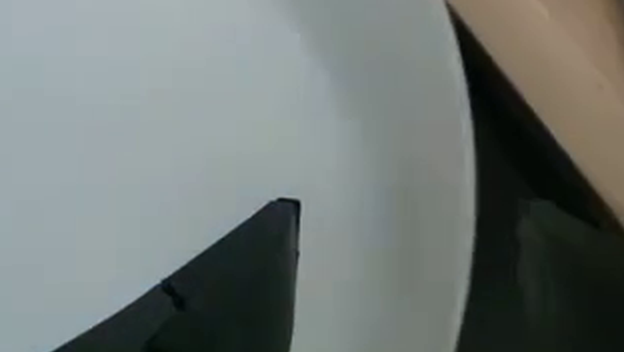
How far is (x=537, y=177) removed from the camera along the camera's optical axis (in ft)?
1.057

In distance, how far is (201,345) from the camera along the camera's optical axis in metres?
0.066

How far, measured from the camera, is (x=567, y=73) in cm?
32.9

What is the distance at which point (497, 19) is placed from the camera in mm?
342

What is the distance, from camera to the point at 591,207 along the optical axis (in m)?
0.308

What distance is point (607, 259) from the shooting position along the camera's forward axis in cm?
8.1

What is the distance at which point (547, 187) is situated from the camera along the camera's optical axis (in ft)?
1.048

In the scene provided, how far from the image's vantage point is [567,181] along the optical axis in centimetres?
31.0

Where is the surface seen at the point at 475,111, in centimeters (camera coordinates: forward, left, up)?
(33.6, -8.6, 3.4)

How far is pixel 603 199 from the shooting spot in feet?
1.047

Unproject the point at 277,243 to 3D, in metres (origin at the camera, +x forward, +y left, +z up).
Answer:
(0.088, 0.004, -0.009)

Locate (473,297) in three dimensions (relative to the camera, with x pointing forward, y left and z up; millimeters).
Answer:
(330, -82, -61)
